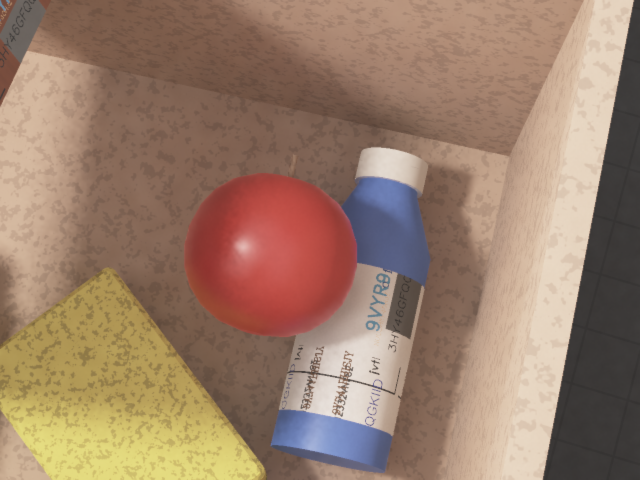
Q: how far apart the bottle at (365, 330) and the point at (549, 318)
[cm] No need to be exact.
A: 18
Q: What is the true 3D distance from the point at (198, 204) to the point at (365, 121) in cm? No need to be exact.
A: 8
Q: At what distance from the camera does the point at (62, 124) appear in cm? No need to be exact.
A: 67
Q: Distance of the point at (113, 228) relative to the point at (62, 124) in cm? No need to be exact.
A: 5
